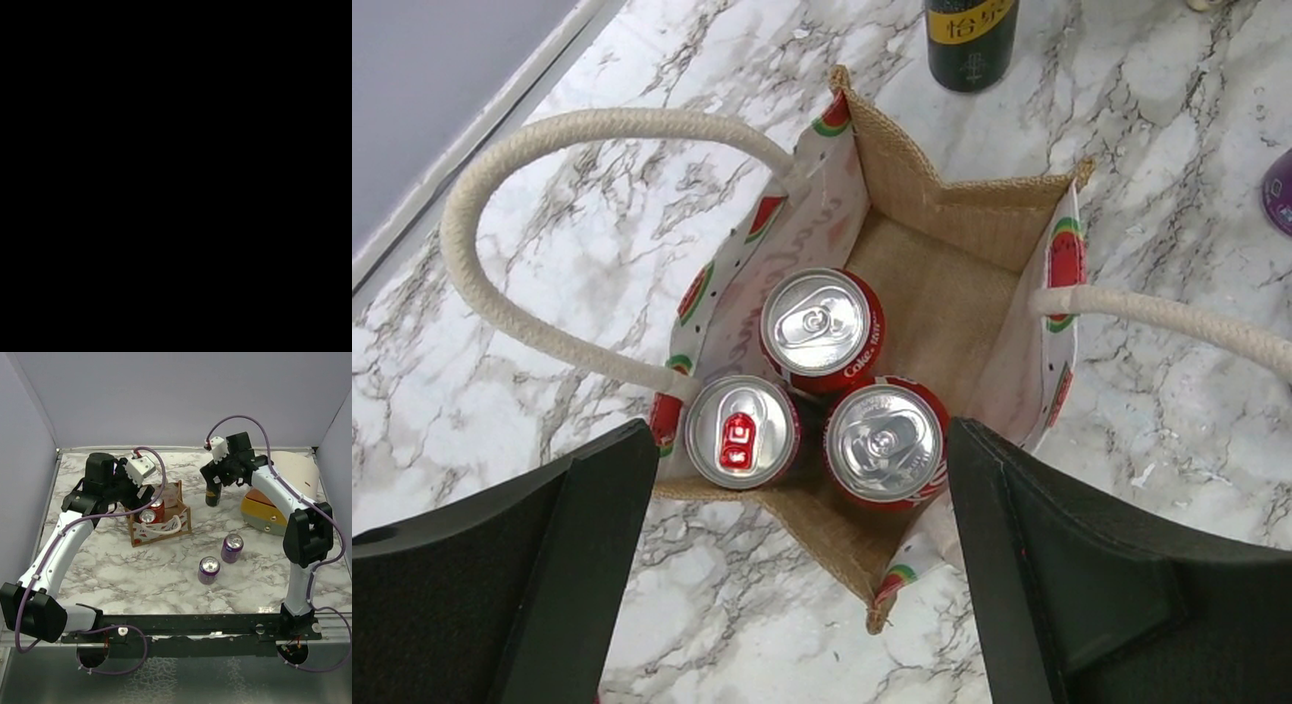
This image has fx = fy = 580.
Where is the canvas bag located at (x=940, y=280) left-right relative to the gripper fingers, and how far?
8.4 cm right
fingertips to the canvas bag located at (x=940, y=280), forward component along the gripper's pointing direction only?
20.6 cm
